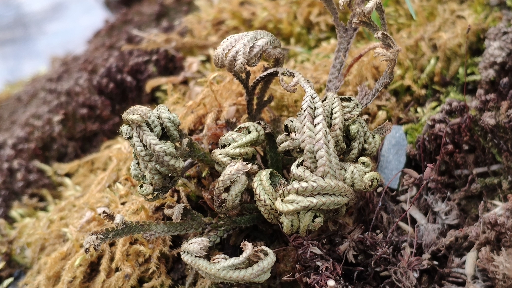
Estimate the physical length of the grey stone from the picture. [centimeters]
1 centimeter
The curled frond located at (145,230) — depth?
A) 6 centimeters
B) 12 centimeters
A
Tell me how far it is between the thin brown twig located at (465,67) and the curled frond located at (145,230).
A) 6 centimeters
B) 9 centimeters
A
